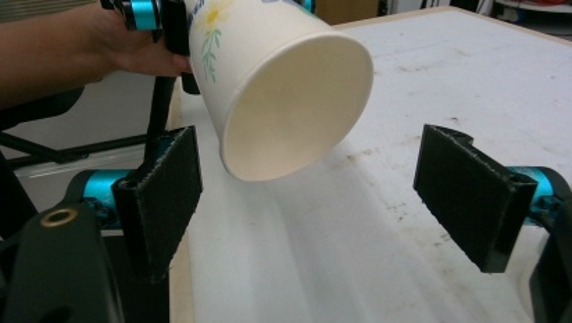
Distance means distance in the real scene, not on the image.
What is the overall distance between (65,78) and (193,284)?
0.239 m

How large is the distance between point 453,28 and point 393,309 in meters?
0.485

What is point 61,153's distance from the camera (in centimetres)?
137.4

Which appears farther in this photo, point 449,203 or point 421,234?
point 421,234

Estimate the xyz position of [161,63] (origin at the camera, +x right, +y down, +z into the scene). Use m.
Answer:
(-0.108, -0.086, 0.260)

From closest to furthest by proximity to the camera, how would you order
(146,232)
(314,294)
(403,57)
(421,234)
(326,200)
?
(146,232)
(314,294)
(421,234)
(326,200)
(403,57)

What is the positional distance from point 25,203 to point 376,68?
0.512 meters

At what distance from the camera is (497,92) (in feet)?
1.064

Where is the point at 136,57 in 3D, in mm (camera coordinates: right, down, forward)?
(-130, -91, 261)

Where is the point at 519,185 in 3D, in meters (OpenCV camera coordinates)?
(0.053, 0.005, 0.068)

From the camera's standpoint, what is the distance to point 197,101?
36.1 centimetres

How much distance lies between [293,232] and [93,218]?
0.505ft

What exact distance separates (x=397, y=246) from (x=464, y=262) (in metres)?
0.038

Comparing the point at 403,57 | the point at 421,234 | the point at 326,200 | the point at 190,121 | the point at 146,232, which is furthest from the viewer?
the point at 403,57

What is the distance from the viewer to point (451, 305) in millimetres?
161

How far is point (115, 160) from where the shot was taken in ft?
4.432

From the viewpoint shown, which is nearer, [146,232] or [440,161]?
[146,232]

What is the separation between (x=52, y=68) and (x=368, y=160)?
11.75 inches

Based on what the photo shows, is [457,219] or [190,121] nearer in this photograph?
[457,219]

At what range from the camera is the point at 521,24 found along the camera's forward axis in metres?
2.218

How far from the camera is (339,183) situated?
23.8cm

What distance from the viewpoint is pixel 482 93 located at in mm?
324

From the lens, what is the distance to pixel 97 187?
0.079m
